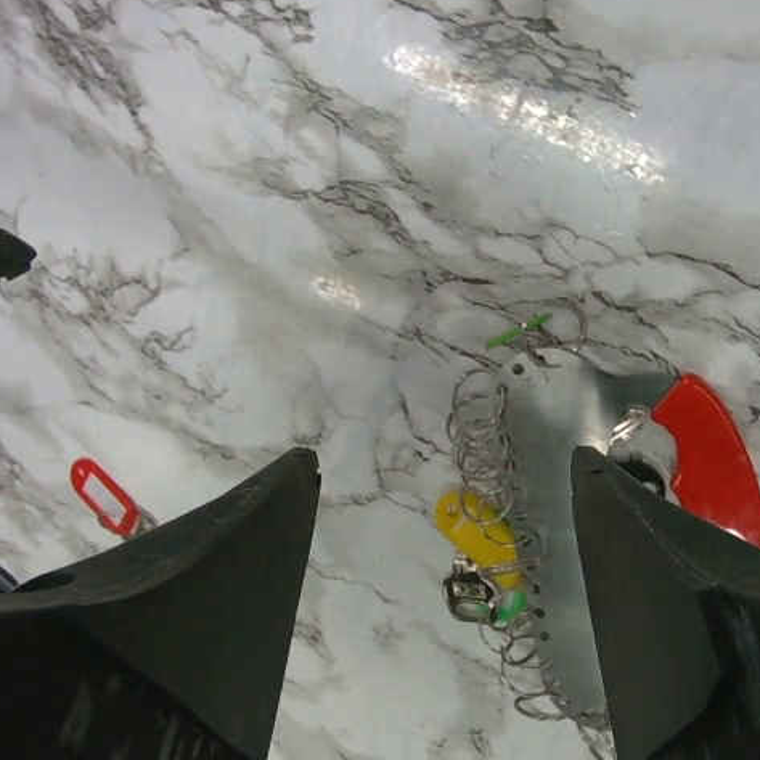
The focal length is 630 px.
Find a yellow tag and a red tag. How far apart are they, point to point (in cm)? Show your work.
Yellow tag: pixel (474, 539), depth ≈ 24.9 cm
Red tag: pixel (118, 514), depth ≈ 32.9 cm
Offset across the image ≈ 18.7 cm
Depth offset = 32.9 - 24.9 = 8.0 cm
Total distance = √(offset across the image² + depth offset²) = √(18.7² + 8.0²) = 20.3 cm
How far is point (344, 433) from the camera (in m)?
0.267
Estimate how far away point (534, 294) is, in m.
0.224
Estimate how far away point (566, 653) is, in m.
0.251
